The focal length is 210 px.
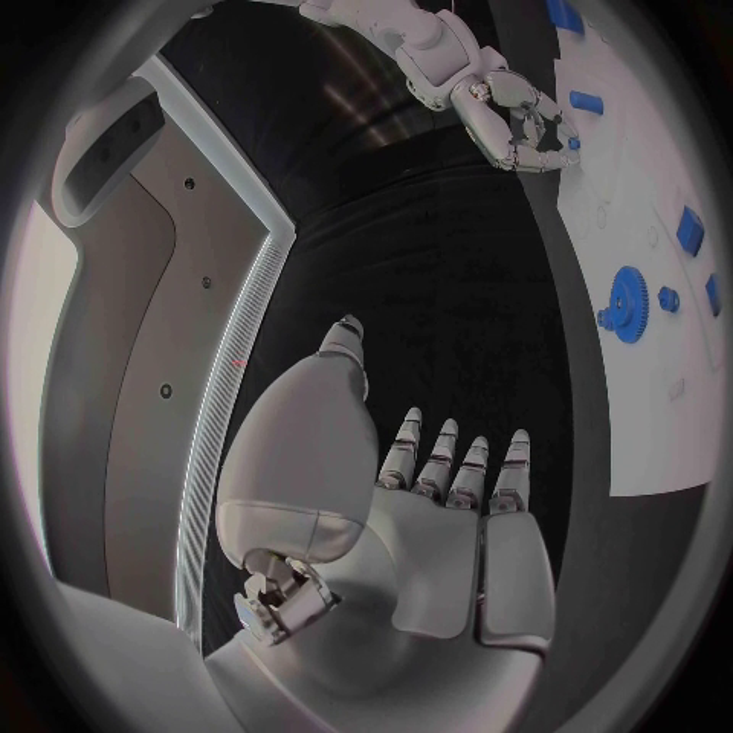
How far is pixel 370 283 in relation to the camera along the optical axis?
0.92 meters

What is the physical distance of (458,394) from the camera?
0.60 m

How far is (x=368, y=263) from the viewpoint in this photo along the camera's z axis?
3.173 feet

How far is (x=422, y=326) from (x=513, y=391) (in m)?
0.36

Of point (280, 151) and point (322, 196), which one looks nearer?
point (280, 151)

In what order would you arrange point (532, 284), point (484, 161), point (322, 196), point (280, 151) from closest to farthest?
point (532, 284) < point (484, 161) < point (280, 151) < point (322, 196)

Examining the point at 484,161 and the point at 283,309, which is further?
the point at 283,309

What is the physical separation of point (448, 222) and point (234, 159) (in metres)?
1.46

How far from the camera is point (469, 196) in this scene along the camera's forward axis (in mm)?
749

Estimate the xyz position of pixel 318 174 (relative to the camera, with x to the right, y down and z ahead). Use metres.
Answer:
(-0.336, -1.056, 1.160)

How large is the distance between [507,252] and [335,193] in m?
1.19

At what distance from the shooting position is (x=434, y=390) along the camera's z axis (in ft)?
2.11

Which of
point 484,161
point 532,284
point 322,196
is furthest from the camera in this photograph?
point 322,196

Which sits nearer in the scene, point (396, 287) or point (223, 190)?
point (396, 287)

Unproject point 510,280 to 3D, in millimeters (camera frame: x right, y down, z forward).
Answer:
(492, -237, 581)

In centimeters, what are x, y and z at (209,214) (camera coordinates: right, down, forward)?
(-106.6, -82.6, 100.7)

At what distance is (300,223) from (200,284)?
3.049ft

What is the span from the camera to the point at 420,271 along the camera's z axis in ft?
2.59

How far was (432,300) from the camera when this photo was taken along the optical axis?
73.0 cm

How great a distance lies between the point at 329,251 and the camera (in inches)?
46.87

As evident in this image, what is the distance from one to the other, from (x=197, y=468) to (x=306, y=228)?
168.6 cm

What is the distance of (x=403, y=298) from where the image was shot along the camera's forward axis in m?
0.80

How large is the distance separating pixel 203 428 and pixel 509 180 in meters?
2.12
